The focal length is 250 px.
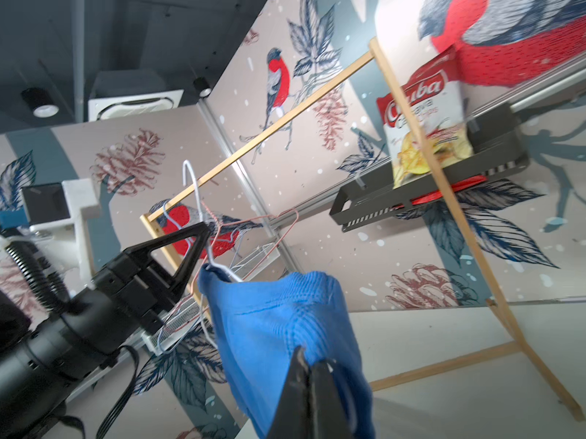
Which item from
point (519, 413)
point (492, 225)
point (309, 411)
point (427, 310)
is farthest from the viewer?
point (427, 310)

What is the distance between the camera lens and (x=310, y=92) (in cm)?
71.9

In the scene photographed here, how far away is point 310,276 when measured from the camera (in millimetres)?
139

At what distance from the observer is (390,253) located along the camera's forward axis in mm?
775

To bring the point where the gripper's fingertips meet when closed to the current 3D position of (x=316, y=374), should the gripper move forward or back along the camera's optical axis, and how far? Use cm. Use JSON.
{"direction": "back", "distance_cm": 1.8}

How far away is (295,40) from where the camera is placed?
0.68m

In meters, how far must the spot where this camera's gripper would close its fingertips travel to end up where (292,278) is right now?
0.05

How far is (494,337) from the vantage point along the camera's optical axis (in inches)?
20.32

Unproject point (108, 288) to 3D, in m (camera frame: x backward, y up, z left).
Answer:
(-0.202, -0.050, 0.145)

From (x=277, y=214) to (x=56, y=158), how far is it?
661 millimetres

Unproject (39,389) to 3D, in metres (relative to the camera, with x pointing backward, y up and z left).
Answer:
(-0.194, -0.118, 0.187)

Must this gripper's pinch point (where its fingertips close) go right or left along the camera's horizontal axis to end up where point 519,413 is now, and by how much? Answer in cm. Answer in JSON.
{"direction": "right", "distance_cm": 36.2}

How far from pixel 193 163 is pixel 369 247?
679 mm

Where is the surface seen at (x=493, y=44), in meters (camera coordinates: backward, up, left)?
(-0.443, 0.311, -0.382)

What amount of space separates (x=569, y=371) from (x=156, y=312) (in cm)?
62.8

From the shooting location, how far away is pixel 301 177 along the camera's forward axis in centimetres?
86.5

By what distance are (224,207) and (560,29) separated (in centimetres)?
93.3

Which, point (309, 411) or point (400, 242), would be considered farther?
point (400, 242)

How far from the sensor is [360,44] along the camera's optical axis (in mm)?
588

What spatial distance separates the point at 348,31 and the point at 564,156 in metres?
0.53

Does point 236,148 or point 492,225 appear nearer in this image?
point 492,225

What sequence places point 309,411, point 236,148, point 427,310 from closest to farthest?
point 309,411 → point 427,310 → point 236,148

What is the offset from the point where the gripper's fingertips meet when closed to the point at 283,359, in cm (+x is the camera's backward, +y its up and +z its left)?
(-2.6, -1.4, 1.0)

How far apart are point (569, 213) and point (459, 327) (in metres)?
0.33

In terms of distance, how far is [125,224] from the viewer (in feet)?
2.42

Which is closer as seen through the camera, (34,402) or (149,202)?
(34,402)

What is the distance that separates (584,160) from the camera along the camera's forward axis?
440mm
